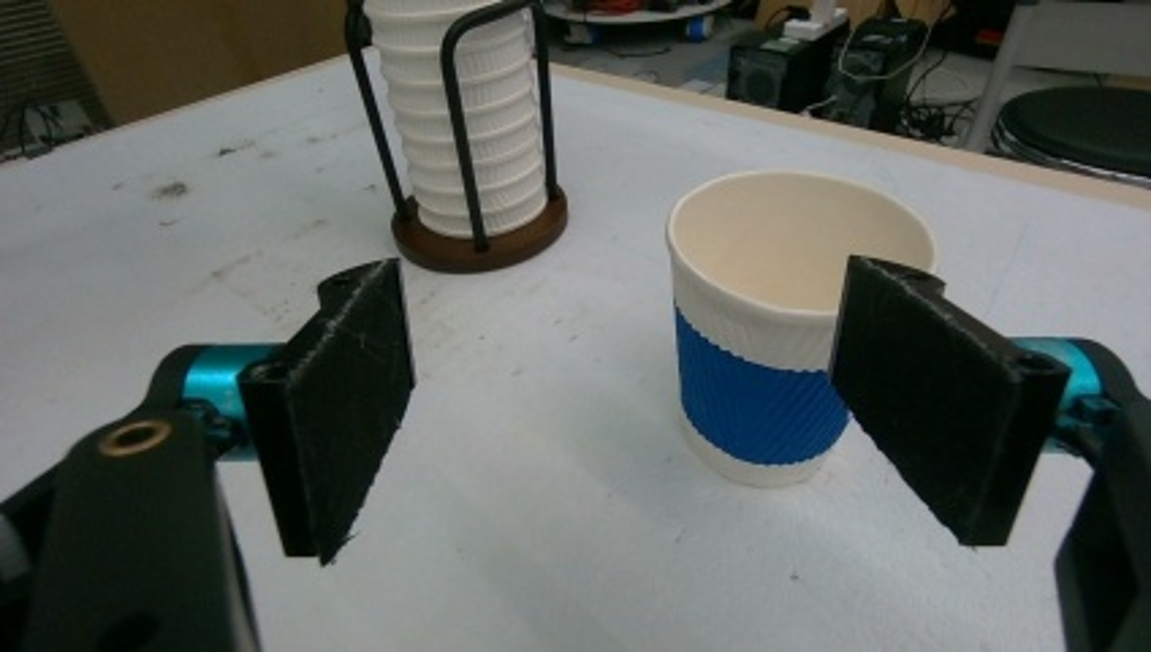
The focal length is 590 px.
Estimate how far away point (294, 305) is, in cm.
31.7
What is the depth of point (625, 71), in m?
2.473
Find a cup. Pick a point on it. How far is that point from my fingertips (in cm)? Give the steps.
Where the fingertips would meet: pixel (621, 359), depth ≈ 11.2 cm
Cup: pixel (769, 229), depth ≈ 21.3 cm
Forward = object depth − fingertip depth = 21.3 − 11.2 = 10.1 cm
Right of the fingertips ≈ 6.1 cm
Down from the fingertips ≈ -4.1 cm
Total distance = √(forward² + right² + down²) = √(10.1² + 6.1² + (-4.1)²) = 12.5 cm
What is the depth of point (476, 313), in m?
0.300
